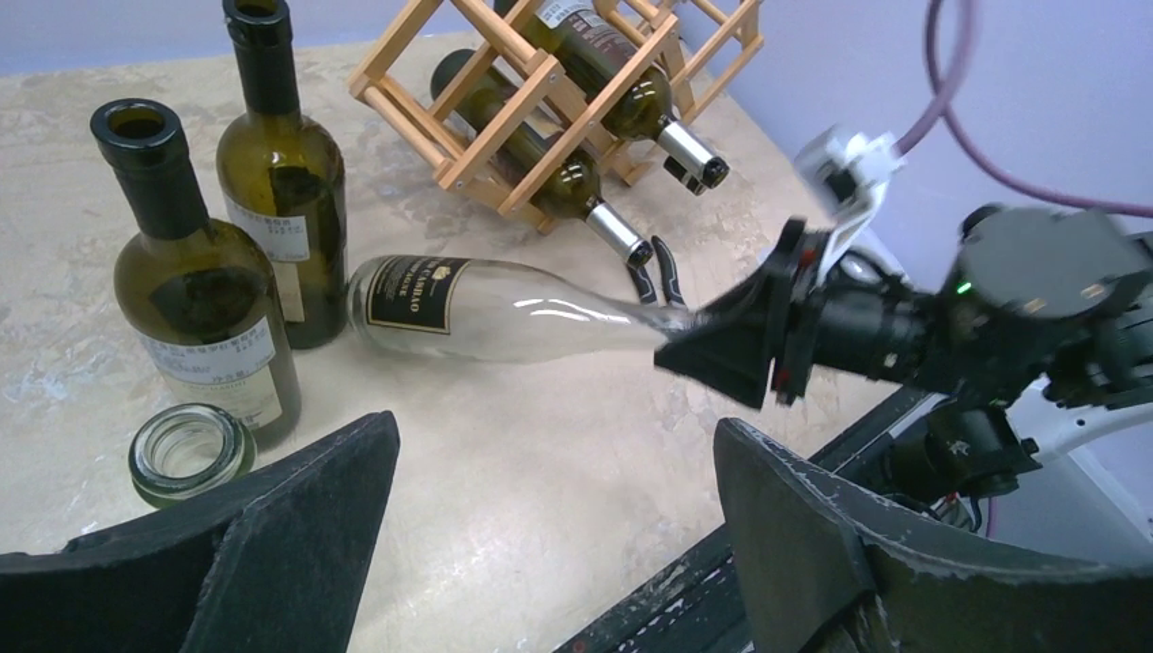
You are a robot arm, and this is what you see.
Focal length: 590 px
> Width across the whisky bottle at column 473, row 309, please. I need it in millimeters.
It's about 71 mm across.
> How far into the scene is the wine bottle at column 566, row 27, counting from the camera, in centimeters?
55.5 cm, roughly.
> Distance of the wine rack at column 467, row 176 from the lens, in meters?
It's roughly 0.445 m from the lens.
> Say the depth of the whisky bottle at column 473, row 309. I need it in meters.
Looks like 0.428 m.
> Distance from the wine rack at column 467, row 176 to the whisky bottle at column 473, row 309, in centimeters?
10.3 cm or so.
